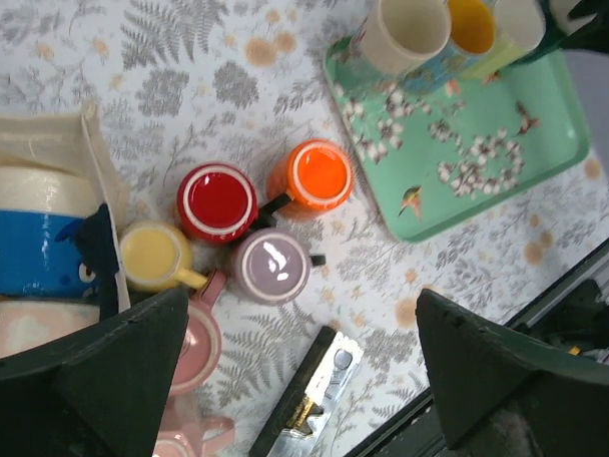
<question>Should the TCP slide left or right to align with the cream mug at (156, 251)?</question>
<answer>left</answer>
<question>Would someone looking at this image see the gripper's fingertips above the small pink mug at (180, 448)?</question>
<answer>yes</answer>
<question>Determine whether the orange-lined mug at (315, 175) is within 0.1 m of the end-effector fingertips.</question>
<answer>no</answer>
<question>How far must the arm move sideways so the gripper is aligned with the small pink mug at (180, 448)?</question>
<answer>left by 0.109 m</answer>
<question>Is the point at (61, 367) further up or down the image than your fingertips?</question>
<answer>down</answer>
